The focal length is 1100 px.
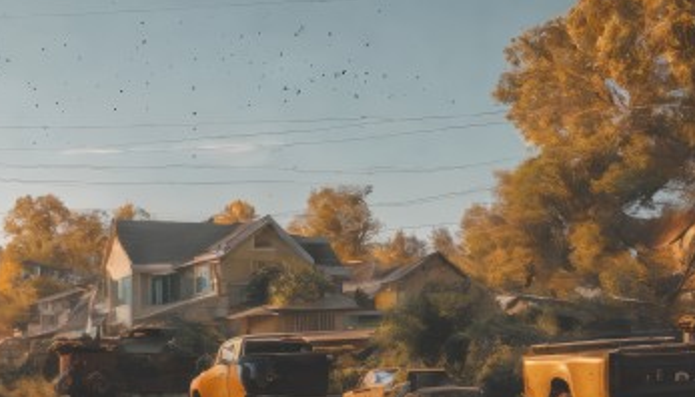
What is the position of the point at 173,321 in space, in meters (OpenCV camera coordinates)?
(-8.34, 5.90, 52.57)

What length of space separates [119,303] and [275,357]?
45.1 metres

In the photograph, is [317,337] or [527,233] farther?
[527,233]

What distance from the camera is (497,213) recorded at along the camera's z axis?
2365 inches

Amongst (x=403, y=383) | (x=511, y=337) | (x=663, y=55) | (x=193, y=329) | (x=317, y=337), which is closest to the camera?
(x=663, y=55)

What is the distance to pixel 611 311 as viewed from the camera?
39494mm

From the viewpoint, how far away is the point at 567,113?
38.5m

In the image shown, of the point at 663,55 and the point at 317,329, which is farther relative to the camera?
the point at 317,329

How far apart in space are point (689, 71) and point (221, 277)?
41.7 m

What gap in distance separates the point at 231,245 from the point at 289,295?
536 cm

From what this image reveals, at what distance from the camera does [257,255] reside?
5922 cm

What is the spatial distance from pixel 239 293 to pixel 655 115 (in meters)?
29.5

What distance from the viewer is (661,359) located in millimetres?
16537

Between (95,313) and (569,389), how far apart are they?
183 feet

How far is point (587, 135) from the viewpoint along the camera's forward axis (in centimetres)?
4077

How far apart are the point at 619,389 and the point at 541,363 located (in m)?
2.47

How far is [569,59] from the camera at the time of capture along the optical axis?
36.2 m

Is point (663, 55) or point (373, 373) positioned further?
point (373, 373)

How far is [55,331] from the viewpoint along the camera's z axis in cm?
7663

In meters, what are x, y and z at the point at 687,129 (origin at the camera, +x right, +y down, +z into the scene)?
(6.45, -1.31, 20.99)

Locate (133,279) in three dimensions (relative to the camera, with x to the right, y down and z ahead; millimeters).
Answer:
(-11867, 4493, 60832)

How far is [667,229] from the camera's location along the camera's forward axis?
59.9 m

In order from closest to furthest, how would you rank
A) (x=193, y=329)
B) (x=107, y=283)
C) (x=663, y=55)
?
(x=663, y=55)
(x=193, y=329)
(x=107, y=283)
